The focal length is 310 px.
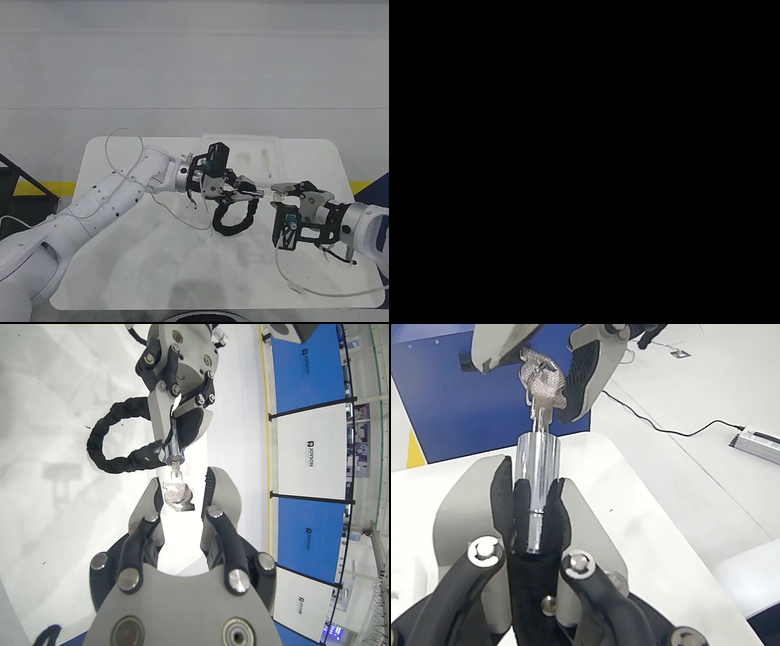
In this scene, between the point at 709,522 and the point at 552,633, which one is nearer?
the point at 552,633

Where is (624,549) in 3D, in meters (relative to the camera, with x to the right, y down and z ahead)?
(0.056, 0.094, 0.458)

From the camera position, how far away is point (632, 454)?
160.9cm

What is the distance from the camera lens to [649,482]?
4.824 ft

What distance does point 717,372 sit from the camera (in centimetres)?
230.3

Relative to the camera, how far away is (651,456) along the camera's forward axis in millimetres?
1604

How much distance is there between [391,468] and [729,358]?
2.494 m

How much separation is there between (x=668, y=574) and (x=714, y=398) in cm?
185.2

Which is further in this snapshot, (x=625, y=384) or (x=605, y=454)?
(x=625, y=384)

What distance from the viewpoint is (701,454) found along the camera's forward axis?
63.68 inches

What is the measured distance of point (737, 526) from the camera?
1299mm

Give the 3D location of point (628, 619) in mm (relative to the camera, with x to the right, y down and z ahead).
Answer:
(11, 33, 77)

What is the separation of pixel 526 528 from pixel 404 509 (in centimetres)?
48.9

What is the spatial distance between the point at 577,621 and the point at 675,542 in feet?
1.345

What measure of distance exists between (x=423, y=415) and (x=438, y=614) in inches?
24.65

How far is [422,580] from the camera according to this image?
0.382 metres

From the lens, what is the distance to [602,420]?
182.4cm

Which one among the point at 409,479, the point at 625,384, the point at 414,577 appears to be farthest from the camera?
the point at 625,384

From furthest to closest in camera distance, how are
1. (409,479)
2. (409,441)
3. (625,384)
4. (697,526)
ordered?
(625,384), (409,441), (697,526), (409,479)

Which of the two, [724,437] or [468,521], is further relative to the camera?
[724,437]

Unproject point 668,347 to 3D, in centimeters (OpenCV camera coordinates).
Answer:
(67.9, -112.5, 261.8)

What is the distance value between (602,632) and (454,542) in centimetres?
4.9

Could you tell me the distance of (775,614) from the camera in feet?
2.245
